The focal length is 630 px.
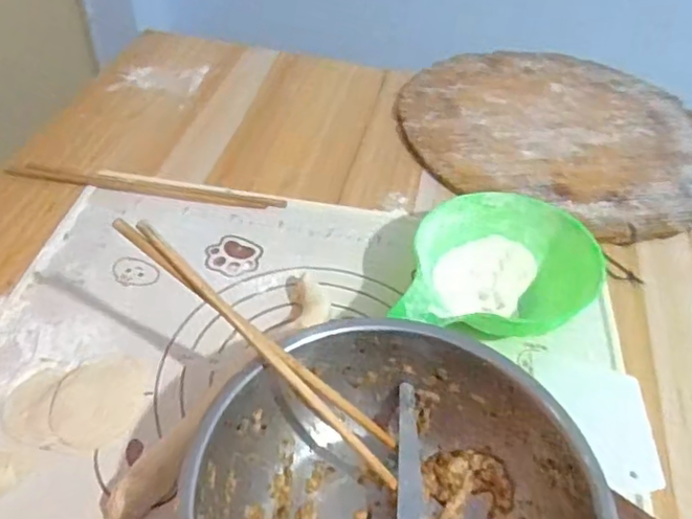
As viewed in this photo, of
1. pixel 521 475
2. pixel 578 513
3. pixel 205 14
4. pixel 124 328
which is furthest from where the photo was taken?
pixel 205 14

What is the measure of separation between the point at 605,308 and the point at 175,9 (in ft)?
3.273

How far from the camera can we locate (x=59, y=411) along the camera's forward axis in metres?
0.447

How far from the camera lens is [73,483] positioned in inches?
16.28

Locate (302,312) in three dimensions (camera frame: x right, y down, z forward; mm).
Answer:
(-36, 42, 508)

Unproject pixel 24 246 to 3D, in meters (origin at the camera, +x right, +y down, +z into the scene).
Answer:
(-0.290, -0.012, 0.554)

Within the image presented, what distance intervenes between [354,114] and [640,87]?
419mm

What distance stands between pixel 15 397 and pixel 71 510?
0.334 feet

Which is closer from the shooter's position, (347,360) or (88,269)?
(347,360)

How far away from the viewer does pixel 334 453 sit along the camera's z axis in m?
0.444

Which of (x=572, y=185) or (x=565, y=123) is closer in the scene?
(x=572, y=185)

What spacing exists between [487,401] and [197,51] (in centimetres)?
61.3

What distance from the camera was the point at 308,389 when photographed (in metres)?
0.396

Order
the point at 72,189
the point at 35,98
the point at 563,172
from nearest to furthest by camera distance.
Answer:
the point at 72,189 → the point at 563,172 → the point at 35,98

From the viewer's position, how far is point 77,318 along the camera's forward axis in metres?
0.504

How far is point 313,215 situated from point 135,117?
0.847ft

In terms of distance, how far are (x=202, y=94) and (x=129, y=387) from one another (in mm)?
411

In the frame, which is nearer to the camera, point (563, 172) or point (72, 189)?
point (72, 189)

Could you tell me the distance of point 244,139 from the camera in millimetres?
696

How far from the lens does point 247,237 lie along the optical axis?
0.585 metres

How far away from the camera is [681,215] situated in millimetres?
642

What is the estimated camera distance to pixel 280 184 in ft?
2.132

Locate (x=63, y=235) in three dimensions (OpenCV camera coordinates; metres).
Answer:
(-0.259, -0.022, 0.564)
